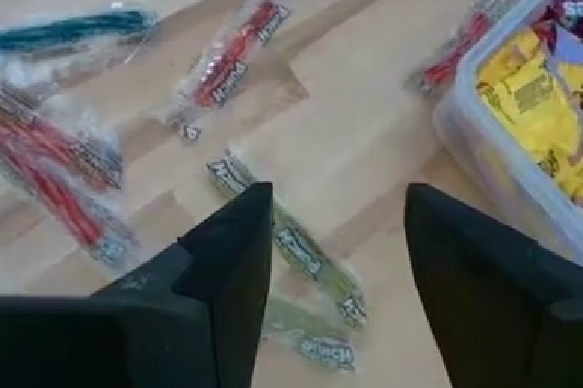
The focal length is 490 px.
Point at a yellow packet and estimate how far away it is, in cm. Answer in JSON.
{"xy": [529, 101], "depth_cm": 27.6}
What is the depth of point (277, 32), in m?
0.311
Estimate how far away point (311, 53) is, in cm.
31.4
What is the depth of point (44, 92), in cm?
25.7
